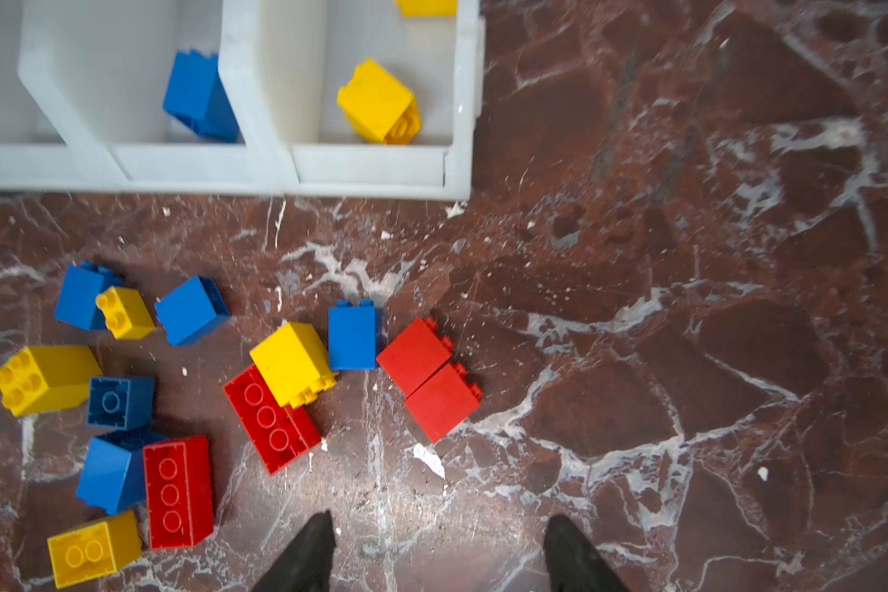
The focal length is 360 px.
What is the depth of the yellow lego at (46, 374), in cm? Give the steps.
True size ≈ 4.2 cm
Endpoints: (42, 346), (51, 410)
Size in pixels = √((51 - 42)² + (410 - 346)²) = 65 px
Distance from the camera = focal length × true size / size in pixels = 360 × 4.2 / 65 = 23.3 cm
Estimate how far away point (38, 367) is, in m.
0.240
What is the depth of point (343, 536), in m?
0.248
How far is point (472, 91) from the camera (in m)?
0.177
